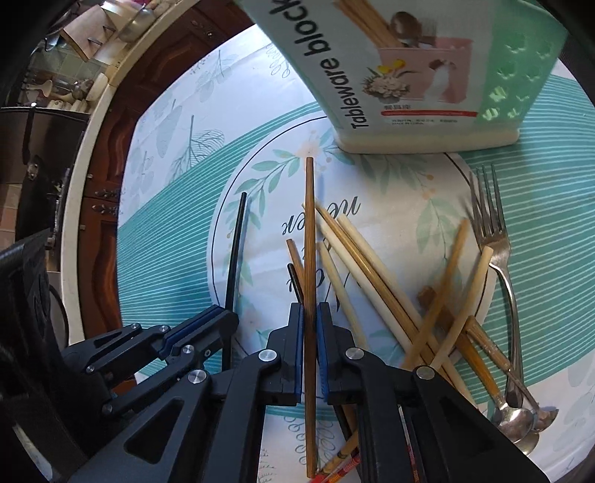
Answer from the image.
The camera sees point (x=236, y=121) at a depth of 0.18 m.
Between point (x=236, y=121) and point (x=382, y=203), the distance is 0.15 m.
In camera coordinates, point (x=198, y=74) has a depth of 0.23 m.
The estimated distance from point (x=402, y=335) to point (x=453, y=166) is 0.11 m.
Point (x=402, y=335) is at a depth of 0.12 m.
